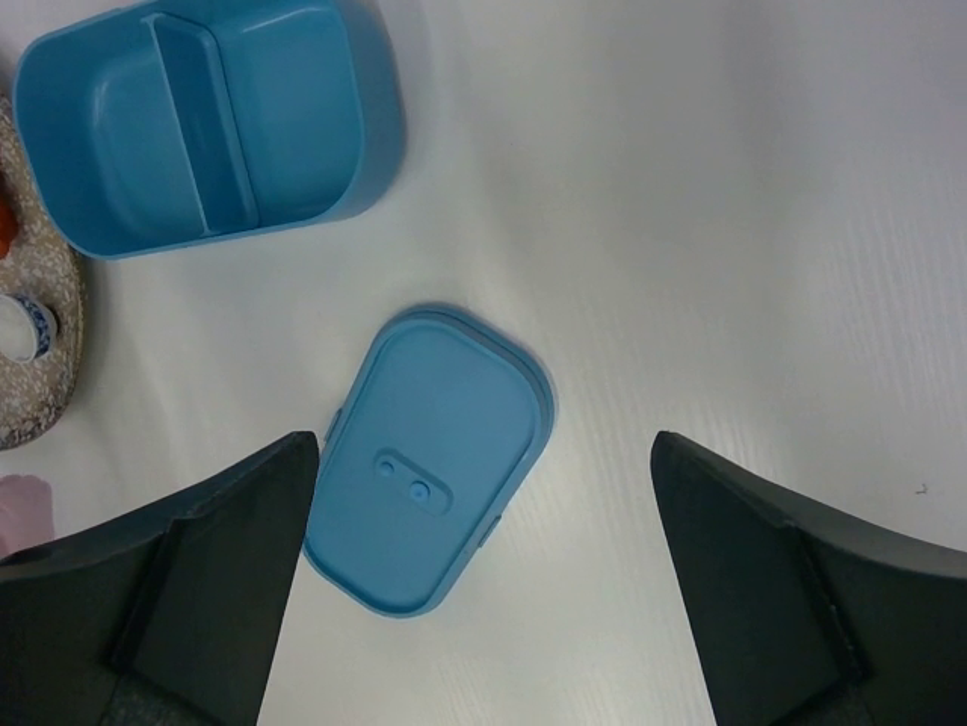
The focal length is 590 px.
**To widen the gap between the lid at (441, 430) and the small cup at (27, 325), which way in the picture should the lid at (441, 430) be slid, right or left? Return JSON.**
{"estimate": "right"}

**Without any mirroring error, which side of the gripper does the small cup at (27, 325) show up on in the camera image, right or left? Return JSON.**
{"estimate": "left"}

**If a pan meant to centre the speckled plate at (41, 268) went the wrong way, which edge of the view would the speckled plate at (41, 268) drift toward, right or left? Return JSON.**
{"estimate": "left"}

